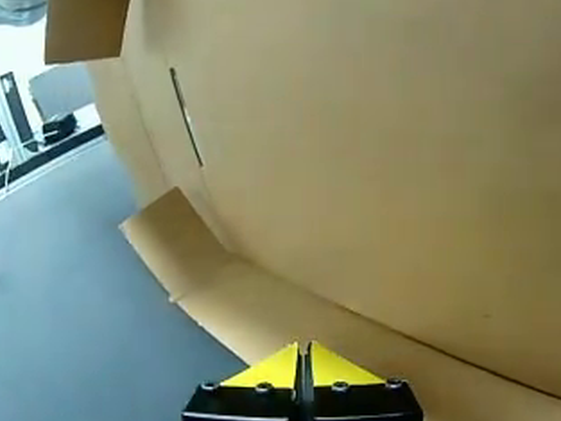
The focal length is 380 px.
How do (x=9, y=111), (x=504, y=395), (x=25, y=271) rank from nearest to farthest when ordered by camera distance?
(x=504, y=395) < (x=25, y=271) < (x=9, y=111)

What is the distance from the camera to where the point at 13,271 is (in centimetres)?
23.5

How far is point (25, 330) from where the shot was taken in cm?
16.4

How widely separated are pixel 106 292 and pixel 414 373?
0.155 metres

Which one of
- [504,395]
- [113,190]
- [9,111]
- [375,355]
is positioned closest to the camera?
[504,395]

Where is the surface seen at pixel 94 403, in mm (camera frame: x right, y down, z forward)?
(-70, 70, 114)

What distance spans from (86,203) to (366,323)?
30.4cm

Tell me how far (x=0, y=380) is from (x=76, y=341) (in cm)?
4.9

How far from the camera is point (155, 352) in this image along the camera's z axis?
0.440ft

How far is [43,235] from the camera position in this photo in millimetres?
284

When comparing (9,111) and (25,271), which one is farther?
(9,111)

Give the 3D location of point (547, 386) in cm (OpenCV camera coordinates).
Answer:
(7.0, 4.7, 7.4)

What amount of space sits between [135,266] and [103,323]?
0.153 ft

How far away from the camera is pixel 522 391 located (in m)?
0.078

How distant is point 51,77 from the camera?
2459mm

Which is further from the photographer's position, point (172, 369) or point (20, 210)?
point (20, 210)

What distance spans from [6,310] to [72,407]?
0.119 metres

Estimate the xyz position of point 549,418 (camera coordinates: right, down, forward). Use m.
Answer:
(0.069, 0.055, 0.069)

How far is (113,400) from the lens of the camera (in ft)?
0.375

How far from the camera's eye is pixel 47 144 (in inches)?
44.83

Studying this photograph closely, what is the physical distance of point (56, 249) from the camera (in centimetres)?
24.9

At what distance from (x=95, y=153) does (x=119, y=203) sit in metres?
0.314

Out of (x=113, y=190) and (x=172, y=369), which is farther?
(x=113, y=190)
